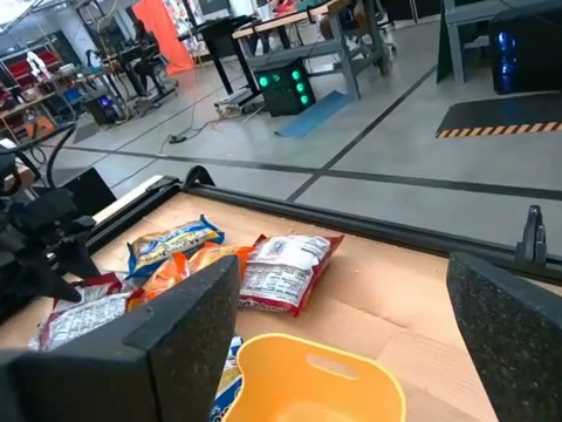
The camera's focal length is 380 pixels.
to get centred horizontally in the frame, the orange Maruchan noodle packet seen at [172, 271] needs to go right.
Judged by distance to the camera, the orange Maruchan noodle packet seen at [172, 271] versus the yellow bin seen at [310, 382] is farther.
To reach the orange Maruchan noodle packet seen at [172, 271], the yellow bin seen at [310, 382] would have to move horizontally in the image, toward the left.
